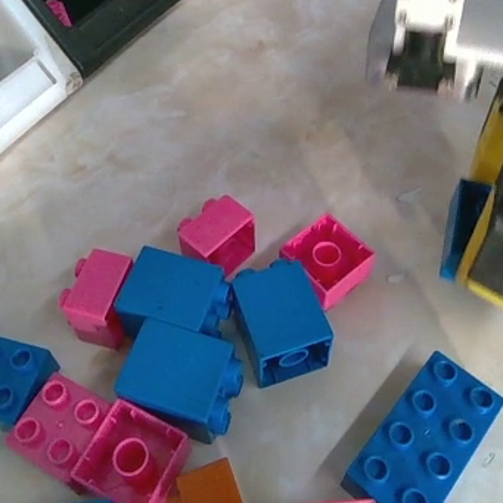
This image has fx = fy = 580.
Operator: Which half, top or bottom, does the blue block located at (407, 468) occupy after the frame is given a three-quarter turn anticlockwise?
Robot: bottom
Operator: Would someone who claims the blue block located at (407, 468) lies right of the image centre be mistaken?
Robot: no
